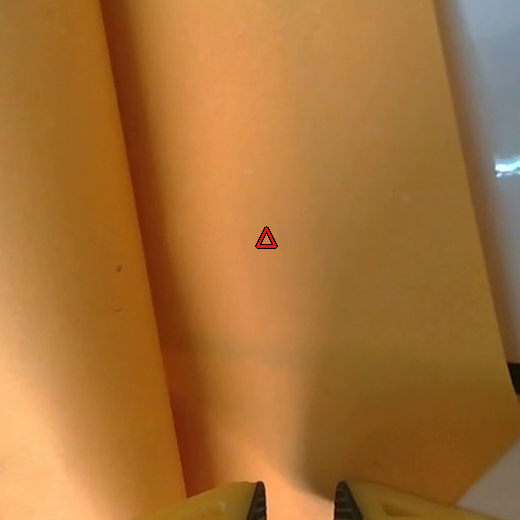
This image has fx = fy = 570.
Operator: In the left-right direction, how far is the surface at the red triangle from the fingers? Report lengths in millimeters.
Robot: left 6
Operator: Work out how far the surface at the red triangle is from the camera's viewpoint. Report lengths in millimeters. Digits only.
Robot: 84
